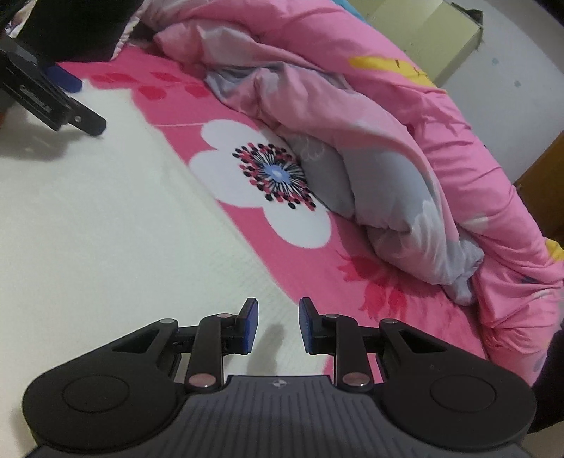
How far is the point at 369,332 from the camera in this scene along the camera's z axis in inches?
3.51

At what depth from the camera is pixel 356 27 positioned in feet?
1.046

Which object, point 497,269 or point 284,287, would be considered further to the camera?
point 497,269

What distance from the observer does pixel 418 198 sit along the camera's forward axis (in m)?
0.264

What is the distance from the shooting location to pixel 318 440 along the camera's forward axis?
0.129ft

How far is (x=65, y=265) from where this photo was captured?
0.109m

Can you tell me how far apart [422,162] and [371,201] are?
82 mm

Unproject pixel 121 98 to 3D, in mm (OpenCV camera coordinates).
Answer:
(-186, -170, 234)

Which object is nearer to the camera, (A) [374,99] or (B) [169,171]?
(B) [169,171]

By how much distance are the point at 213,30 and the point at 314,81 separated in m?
0.223

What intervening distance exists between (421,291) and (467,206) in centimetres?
16.6

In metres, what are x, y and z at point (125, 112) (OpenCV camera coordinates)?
(-0.168, -0.141, 0.224)

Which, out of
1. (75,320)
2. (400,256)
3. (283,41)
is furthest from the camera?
(283,41)

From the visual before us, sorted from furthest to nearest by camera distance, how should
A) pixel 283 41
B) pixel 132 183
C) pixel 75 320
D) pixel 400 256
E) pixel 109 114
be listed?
pixel 283 41 → pixel 400 256 → pixel 109 114 → pixel 132 183 → pixel 75 320

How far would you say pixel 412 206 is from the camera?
0.264 metres

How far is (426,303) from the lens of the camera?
365mm

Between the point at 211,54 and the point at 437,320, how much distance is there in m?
0.604

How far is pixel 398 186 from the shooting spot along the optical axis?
0.274 metres

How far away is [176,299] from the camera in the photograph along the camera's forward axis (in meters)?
0.143

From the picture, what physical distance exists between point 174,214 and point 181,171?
5.9cm

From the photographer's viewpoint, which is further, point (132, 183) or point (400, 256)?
point (400, 256)

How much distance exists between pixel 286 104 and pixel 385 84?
165 mm

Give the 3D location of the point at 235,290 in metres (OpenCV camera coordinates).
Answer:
(-0.030, 0.032, 0.173)
